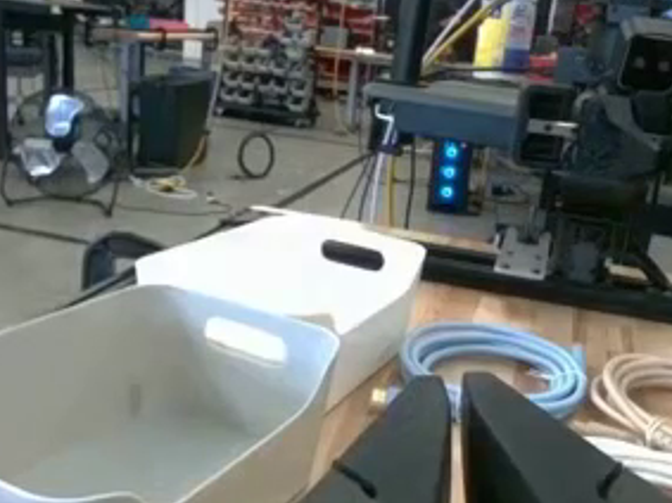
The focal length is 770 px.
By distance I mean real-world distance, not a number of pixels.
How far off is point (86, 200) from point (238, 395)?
10.289 feet

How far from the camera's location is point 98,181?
3435 mm

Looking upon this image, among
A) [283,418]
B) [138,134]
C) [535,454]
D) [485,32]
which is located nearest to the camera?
[535,454]

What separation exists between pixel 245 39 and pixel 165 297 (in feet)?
13.725

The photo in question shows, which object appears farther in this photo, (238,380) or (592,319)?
(592,319)

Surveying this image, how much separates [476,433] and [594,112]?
0.511 m

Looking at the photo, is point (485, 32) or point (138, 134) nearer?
point (485, 32)

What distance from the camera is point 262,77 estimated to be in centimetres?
449.9

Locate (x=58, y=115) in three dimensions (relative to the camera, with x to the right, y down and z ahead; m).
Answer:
(-1.170, -0.575, 3.339)

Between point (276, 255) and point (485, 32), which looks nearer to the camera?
point (276, 255)

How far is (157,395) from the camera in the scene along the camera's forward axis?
1.519 ft

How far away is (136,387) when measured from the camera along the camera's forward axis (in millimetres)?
455

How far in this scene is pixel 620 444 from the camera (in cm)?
45.7

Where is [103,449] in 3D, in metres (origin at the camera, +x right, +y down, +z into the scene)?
(-0.128, 0.110, 0.432)

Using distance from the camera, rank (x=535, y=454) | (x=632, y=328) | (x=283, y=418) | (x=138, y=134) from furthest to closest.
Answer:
(x=138, y=134) > (x=632, y=328) > (x=283, y=418) > (x=535, y=454)

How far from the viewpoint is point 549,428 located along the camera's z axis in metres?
0.083

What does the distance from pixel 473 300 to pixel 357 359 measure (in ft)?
0.756

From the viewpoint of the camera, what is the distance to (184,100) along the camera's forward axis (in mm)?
3623

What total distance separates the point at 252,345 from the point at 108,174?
3191mm

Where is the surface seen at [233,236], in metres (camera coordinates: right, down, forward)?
(-0.075, -0.011, 0.580)

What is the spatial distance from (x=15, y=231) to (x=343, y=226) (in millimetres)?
2718

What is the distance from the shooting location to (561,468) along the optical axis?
0.073 metres

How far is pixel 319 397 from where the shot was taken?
15.72 inches
